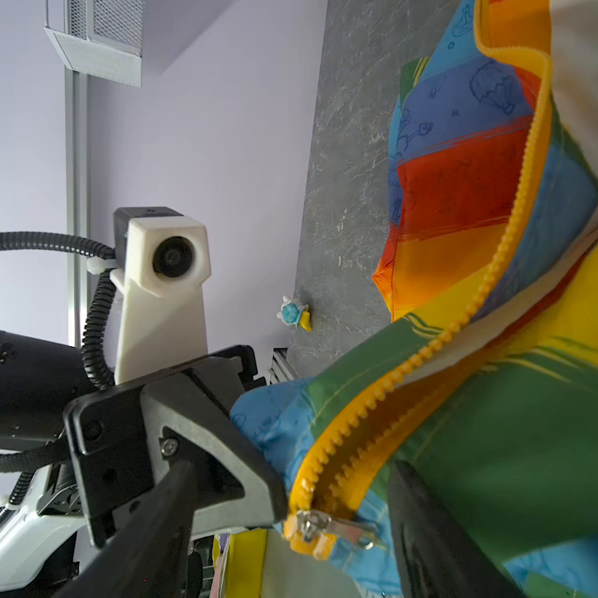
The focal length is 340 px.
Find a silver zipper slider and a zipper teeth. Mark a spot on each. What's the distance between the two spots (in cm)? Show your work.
Silver zipper slider: pixel (317, 522), depth: about 8.7 cm
Zipper teeth: pixel (353, 472), depth: about 8.9 cm
Difference in the image plane: about 1.5 cm
Depth difference = 8.9 - 8.7 = 0.2 cm
Total distance = sqrt(difference in the image plane^2 + depth difference^2) = sqrt(1.5^2 + 0.2^2) = 1.5 cm
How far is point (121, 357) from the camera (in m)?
0.150
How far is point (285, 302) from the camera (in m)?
0.587
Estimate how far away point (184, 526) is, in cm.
8.8
